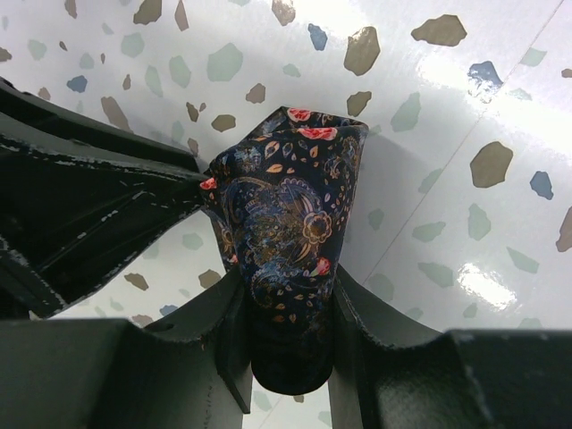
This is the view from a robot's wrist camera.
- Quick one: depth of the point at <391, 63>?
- 144mm
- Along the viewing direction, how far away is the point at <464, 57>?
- 135mm
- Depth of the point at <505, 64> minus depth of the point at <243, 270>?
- 32mm
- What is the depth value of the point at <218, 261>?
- 202mm
